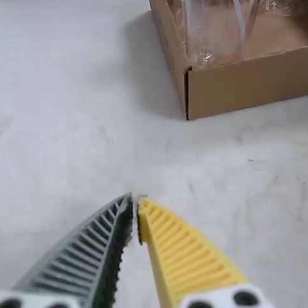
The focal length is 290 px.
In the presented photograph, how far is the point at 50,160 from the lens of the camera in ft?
0.703

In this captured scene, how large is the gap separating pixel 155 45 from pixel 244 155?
146 millimetres

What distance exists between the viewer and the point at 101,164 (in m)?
0.208

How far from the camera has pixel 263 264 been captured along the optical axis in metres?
0.160

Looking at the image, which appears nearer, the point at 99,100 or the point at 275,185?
the point at 275,185

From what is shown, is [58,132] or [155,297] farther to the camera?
[58,132]

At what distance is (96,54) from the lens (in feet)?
0.924

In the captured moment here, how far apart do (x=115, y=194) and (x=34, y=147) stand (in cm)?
7.9

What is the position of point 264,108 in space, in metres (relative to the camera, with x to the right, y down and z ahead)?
(0.085, -0.035, 0.223)

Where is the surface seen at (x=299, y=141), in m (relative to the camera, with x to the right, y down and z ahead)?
(0.102, -0.009, 0.204)

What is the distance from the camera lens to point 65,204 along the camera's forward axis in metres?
0.192

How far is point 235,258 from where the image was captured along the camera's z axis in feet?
0.540

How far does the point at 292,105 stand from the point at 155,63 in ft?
0.399

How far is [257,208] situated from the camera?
0.179 meters

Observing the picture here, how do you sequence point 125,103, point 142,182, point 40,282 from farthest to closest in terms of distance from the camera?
point 125,103 → point 142,182 → point 40,282

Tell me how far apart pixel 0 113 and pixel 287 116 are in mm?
232

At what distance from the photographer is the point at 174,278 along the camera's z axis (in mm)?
91

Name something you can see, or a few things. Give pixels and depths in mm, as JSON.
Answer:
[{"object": "box", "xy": [255, 81], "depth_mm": 206}]
